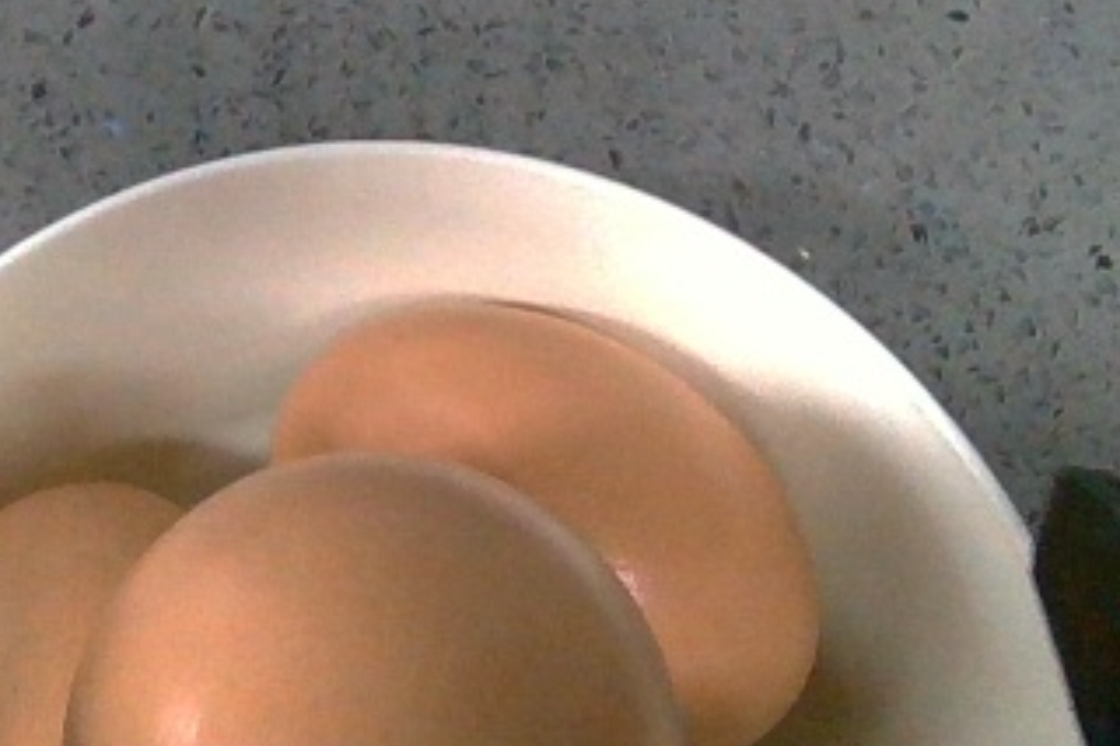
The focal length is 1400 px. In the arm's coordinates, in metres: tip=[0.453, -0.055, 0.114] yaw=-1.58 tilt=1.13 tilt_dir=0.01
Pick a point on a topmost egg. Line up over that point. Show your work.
Topmost egg: at (379, 744)
Spot straight below the gripper: (479, 512)
Gap right in the picture ~ -0.007 m
Gap up in the picture ~ -0.019 m
Picture right, in the arm's axes = (cos(yaw), sin(yaw)) = (cos(-1.58), sin(-1.58)) = (-0.009, -1.000)
Picture up, in the arm's axes = (-sin(yaw), cos(yaw)) = (1.000, -0.009)
Move = gap right * picture right + gap up * picture up = -0.007 * (-0.009, -1.000) + (-0.019) * (1.000, -0.009) = (-0.019, 0.007) m
New position = tip + move = (0.453, -0.055) + (-0.019, 0.007) = (0.434, -0.048) m
Distance to move = sqrt((-0.019)**2 + 0.007**2) = 0.02025 m
Lined up already (within 0.02 m)? 0.02025 >= 0.02, so no
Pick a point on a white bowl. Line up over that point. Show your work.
White bowl: at (894, 499)
Spot straight below the gripper: (479, 512)
Gap right in the picture ~ 0.039 m
Gap up in the picture ~ 0.011 m
Picture right, in the arm's axes = (cos(yaw), sin(yaw)) = (cos(-1.58), sin(-1.58)) = (-0.009, -1.000)
Picture up, in the arm's axes = (-sin(yaw), cos(yaw)) = (1.000, -0.009)
Move = gap right * picture right + gap up * picture up = 0.039 * (-0.009, -1.000) + 0.011 * (1.000, -0.009) = (0.011, -0.039) m
New position = tip + move = (0.453, -0.055) + (0.011, -0.039) = (0.464, -0.094) m
Distance to move = sqrt(0.011**2 + (-0.039)**2) = 0.041 m
Lined up already (within 0.02 m)? 0.041 >= 0.02, so no
